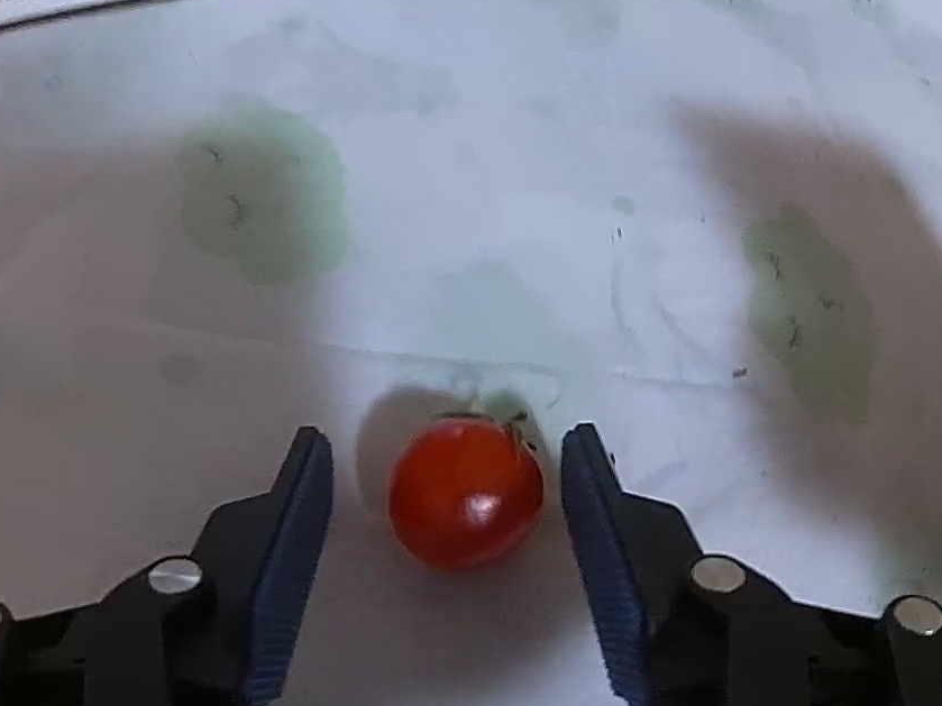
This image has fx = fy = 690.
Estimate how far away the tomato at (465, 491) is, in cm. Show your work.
True size: about 2.8 cm
Endpoints: (398, 539), (528, 447)
Size in pixels = sqrt((528 - 398)^2 + (539 - 447)^2) = 159 px
Distance from the camera = focal length * true size / size in pixels = 690 * 2.8 / 159 = 12.2 cm
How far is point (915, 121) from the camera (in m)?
0.251
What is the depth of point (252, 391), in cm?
13.9
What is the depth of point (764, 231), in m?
0.190
